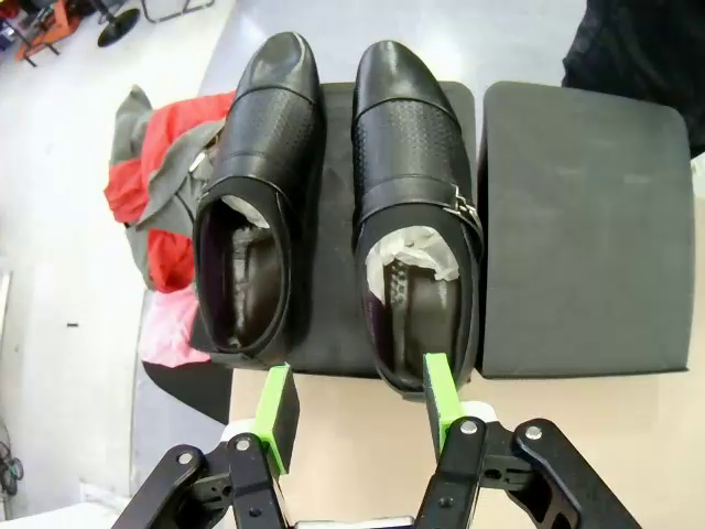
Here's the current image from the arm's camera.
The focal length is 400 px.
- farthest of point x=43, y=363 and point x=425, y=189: Point x=43, y=363.
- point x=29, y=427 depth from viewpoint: 1.42 m.
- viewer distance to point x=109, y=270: 1.51 m.
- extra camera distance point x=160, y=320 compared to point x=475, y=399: 0.57 m.
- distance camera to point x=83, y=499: 1.29 m.
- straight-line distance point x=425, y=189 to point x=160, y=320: 0.89 m.
